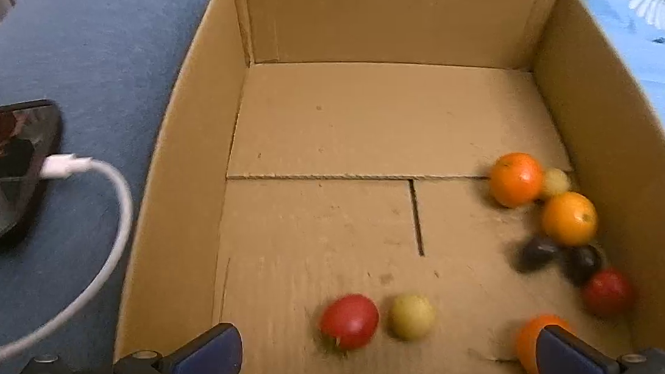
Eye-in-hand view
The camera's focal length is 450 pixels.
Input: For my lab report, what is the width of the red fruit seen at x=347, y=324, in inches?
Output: roughly 1.2 inches
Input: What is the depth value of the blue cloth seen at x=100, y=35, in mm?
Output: roughly 229 millimeters
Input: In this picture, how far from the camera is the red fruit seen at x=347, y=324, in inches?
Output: roughly 9.6 inches
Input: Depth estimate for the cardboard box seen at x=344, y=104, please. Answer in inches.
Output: roughly 14.6 inches
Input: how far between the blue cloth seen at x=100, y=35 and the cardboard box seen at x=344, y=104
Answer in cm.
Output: roughly 20.5 centimeters
